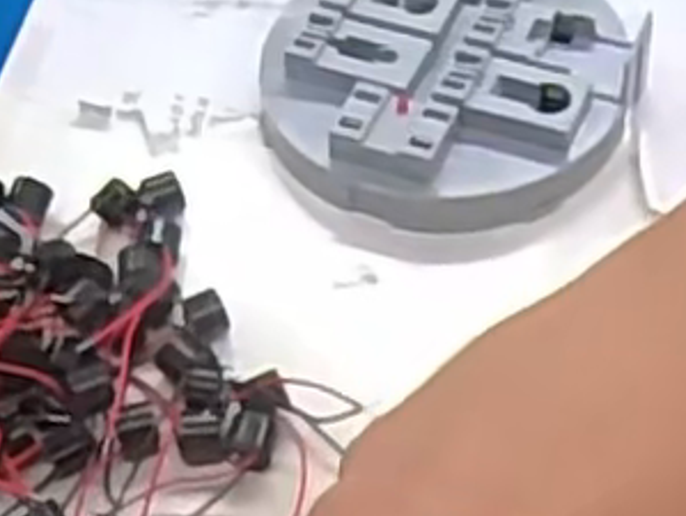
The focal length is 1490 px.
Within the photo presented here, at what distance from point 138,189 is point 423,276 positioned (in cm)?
8.1

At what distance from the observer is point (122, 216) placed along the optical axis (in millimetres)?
395

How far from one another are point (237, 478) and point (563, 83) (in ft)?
0.453

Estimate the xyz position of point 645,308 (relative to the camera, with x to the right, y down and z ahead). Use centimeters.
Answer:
(4.9, 0.8, 24.4)

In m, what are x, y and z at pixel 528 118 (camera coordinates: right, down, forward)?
(0.049, -0.037, 0.396)

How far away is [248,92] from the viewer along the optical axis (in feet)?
1.415

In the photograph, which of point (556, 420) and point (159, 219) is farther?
point (159, 219)

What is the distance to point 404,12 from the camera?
0.424 metres

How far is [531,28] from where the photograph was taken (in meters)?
0.415

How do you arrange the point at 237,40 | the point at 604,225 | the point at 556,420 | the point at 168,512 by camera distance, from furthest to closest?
1. the point at 237,40
2. the point at 604,225
3. the point at 168,512
4. the point at 556,420

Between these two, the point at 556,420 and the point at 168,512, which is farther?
the point at 168,512

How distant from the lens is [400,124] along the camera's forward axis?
1.294 feet

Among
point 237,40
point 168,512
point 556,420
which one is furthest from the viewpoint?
point 237,40

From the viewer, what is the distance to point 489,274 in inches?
15.33

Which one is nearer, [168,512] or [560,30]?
[168,512]

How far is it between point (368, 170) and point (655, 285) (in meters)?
0.156

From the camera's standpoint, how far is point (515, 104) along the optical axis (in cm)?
39.8

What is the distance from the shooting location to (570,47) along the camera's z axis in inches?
16.40

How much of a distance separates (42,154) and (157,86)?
4.0 centimetres

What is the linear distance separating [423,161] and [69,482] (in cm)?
12.1

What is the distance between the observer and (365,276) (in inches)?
15.25

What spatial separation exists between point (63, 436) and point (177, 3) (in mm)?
160

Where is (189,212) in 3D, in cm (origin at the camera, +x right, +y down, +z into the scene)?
(-4.1, -1.2, 40.1)
